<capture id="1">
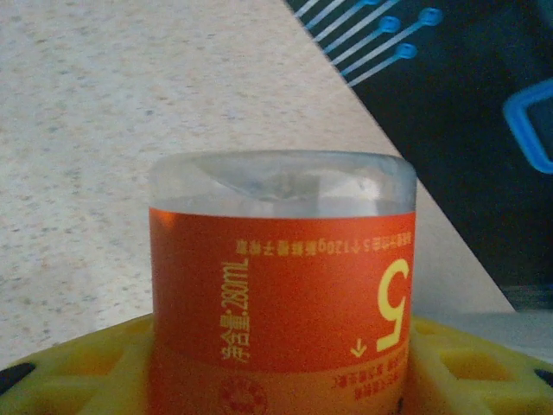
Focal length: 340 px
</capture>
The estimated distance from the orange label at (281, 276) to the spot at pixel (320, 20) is forty-two centimetres.
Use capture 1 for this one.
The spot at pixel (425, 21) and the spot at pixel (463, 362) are thirty-nine centimetres apart.
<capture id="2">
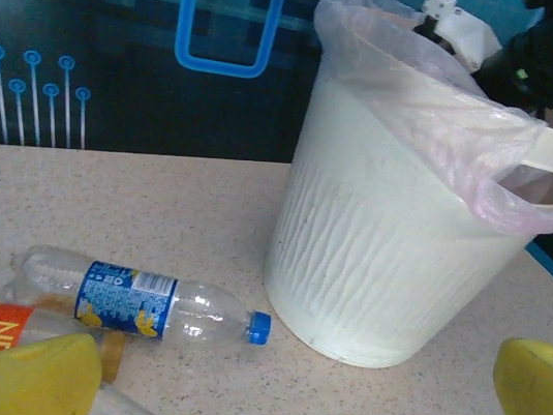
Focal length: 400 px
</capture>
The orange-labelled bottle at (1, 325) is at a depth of thirty centimetres.
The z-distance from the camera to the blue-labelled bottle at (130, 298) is thirty-five centimetres.
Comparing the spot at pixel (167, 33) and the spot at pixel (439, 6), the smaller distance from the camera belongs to the spot at pixel (439, 6).
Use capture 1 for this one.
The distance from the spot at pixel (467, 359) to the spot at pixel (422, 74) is forty-one centimetres.
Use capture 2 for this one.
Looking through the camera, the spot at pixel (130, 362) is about thirty-six centimetres away.
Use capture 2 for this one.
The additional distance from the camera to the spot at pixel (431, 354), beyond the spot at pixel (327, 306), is eight centimetres.
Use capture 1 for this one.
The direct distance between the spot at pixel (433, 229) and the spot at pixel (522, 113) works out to twenty centimetres.
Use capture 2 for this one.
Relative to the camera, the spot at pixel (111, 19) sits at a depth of fifty centimetres.
